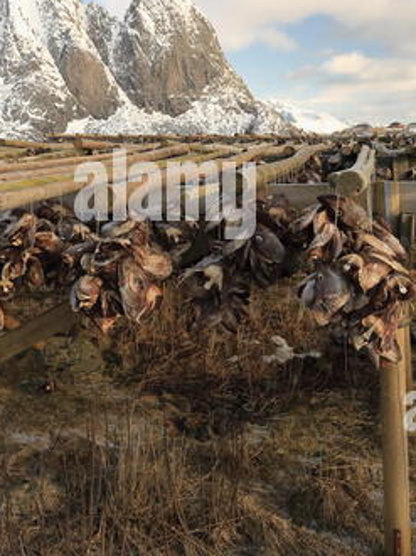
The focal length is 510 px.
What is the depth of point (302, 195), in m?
3.002
